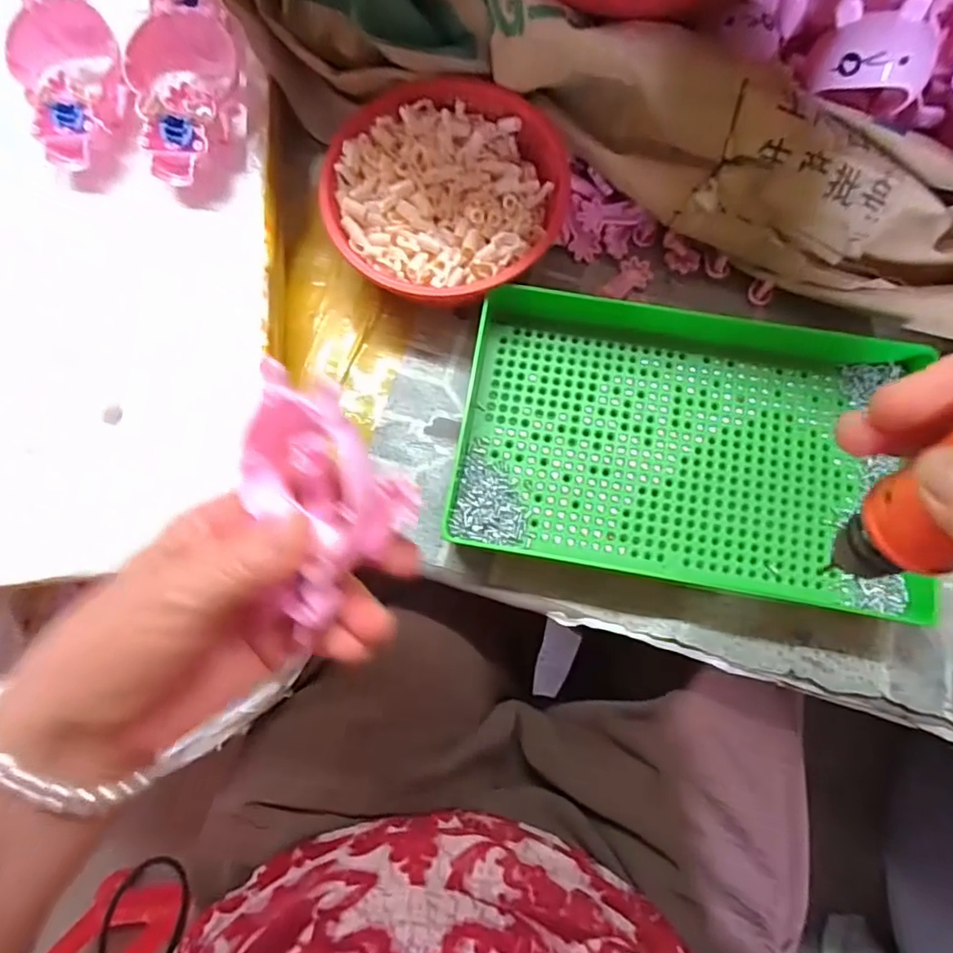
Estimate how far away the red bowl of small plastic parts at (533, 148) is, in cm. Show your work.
Edge pixels: (317, 189), (571, 187)
Real size ≈ 15.2 cm
Size in pixels = √((571 − 317)² + (189 − 187)²) = 254 px
Focal length ≈ 570 px
Distance from the camera = focal length × real size / size in pixels = 570 × 15.2 / 254 = 34.1 cm
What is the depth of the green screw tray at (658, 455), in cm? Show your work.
Edge pixels: (445, 504), (937, 589)
Real size ≈ 28.2 cm
Size in pixels = √((937 − 445)² + (589 − 504)²) = 499 px
Distance from the camera = focal length × real size / size in pixels = 570 × 28.2 / 499 = 32.2 cm
